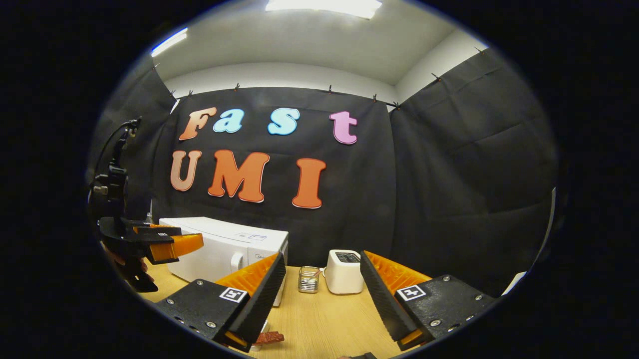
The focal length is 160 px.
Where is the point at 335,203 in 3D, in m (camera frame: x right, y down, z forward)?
(0.074, 0.116, 0.819)

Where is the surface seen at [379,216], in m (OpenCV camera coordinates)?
(0.327, 0.207, 0.829)

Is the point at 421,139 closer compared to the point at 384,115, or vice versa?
the point at 421,139

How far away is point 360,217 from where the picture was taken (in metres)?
0.82

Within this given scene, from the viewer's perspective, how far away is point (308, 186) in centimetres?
81.2

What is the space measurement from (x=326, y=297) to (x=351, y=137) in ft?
3.00

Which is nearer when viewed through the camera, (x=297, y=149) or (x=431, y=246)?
(x=431, y=246)

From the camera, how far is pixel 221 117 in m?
0.82

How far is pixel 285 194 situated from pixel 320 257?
41.6 centimetres

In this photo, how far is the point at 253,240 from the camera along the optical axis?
388 mm

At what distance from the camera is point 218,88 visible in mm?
1353

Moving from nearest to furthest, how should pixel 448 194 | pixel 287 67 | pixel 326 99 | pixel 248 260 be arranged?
pixel 248 260
pixel 448 194
pixel 326 99
pixel 287 67

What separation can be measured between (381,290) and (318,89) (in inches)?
48.52

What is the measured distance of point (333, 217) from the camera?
2.639ft

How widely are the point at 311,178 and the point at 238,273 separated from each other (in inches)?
28.95

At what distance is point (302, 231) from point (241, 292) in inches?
28.84

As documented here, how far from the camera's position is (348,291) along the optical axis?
41.6 cm

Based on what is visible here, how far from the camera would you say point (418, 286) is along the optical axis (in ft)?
0.21

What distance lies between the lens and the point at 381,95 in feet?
5.88

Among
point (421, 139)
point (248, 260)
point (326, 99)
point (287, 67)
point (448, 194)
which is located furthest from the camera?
point (287, 67)

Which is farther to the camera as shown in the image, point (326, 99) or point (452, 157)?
point (326, 99)

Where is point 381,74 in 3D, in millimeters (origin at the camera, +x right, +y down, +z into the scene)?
(914, -1859, 1724)

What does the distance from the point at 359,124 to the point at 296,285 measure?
1045 millimetres
